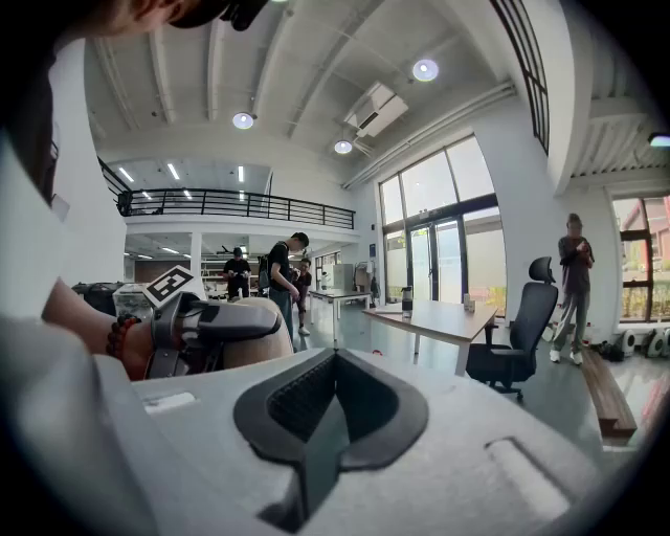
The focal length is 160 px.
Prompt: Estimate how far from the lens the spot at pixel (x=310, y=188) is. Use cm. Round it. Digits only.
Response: 510

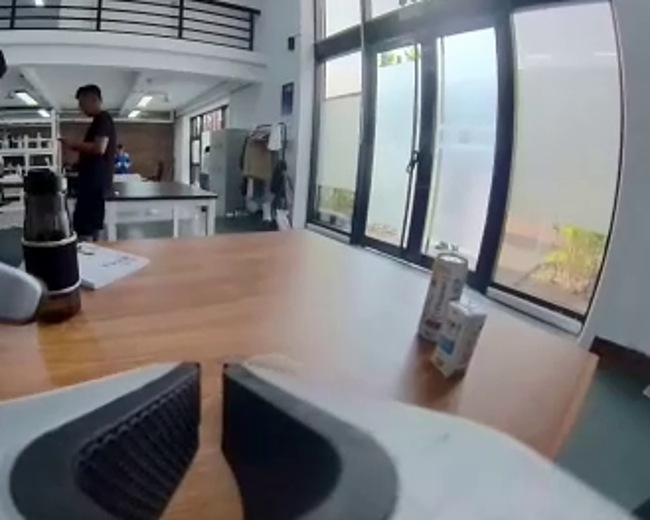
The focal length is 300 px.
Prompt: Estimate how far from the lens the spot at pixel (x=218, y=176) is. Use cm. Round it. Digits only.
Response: 484

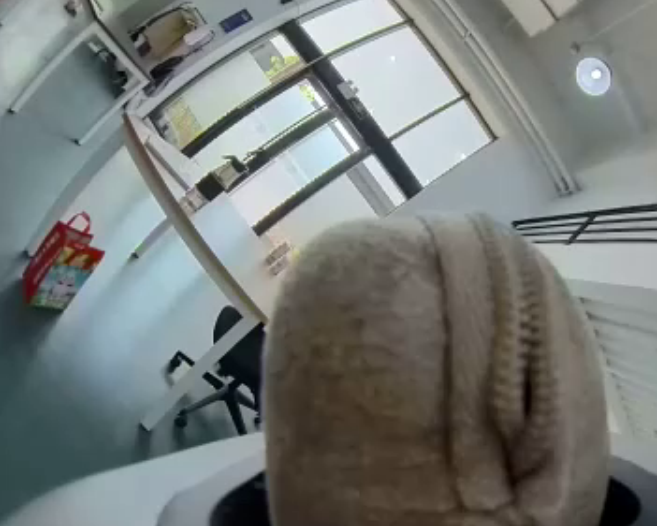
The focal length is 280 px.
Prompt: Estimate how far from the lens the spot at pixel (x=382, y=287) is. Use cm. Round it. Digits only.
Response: 7

